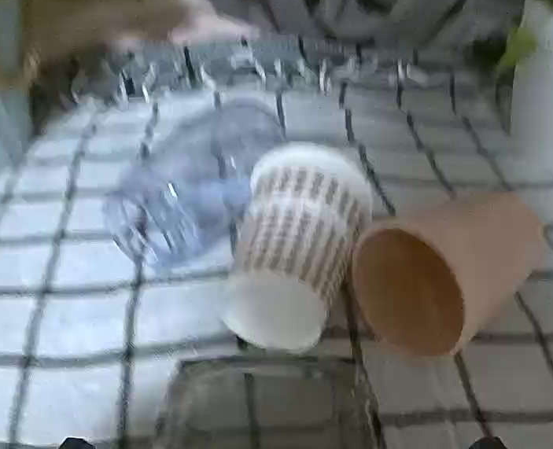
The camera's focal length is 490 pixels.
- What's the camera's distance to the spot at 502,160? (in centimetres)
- About 38.4 centimetres from the camera.
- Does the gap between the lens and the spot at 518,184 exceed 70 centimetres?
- Nope
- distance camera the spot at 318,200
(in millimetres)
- It's about 237 millimetres away.
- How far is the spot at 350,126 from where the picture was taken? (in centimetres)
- I'd say 41.7 centimetres.
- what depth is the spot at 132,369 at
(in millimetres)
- Roughly 229 millimetres.
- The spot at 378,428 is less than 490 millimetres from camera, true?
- Yep
